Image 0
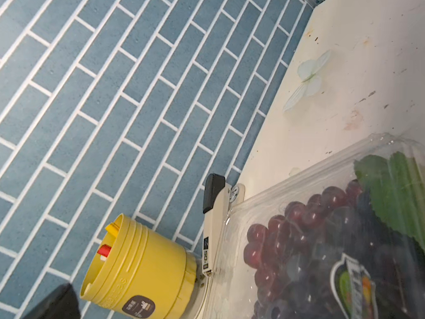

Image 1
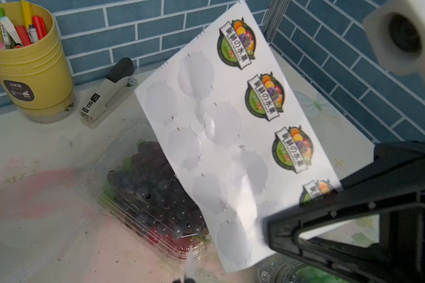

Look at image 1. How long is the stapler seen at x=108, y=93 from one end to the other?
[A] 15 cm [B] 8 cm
[A]
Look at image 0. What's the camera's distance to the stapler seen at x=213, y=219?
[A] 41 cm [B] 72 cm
[A]
